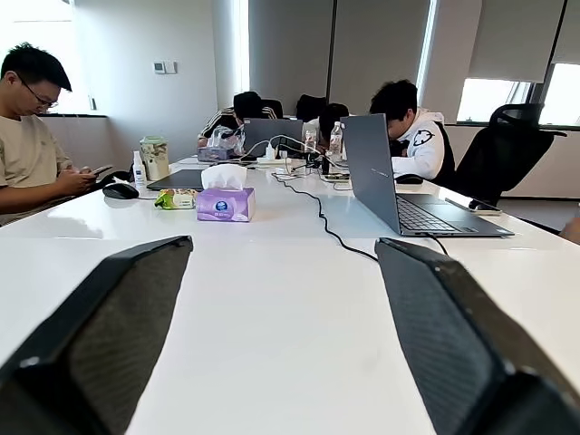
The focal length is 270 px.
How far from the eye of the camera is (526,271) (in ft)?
1.498

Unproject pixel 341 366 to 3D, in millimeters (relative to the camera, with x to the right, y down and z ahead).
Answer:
(48, 131, 270)

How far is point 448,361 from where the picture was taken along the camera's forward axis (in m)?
0.060

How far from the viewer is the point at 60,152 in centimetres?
130.5

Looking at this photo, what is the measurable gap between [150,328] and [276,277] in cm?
34.7

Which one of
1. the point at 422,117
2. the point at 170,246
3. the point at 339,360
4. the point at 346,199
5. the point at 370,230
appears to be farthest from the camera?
the point at 422,117

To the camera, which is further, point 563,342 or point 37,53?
point 37,53

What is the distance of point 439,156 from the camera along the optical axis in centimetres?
135.8

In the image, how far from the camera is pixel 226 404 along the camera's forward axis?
232 mm

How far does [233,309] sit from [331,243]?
0.260m

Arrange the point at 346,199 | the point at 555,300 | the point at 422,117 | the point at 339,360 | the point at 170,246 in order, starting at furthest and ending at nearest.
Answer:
the point at 422,117 → the point at 346,199 → the point at 555,300 → the point at 339,360 → the point at 170,246

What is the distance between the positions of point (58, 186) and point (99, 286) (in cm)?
131.7

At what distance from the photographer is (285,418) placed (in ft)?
0.729

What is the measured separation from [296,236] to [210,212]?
21.5 centimetres

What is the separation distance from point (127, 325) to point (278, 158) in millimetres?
1605

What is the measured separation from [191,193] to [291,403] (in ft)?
1.978

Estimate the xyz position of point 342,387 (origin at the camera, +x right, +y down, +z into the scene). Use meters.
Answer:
(0.045, 0.140, 0.249)

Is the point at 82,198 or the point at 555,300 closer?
the point at 555,300

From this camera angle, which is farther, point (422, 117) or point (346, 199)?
point (422, 117)

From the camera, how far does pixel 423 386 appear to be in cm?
6.9

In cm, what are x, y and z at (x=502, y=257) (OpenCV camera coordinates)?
(38.4, 4.5, 50.1)

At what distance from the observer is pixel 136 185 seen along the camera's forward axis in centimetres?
90.7

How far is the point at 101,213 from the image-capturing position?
26.32 inches
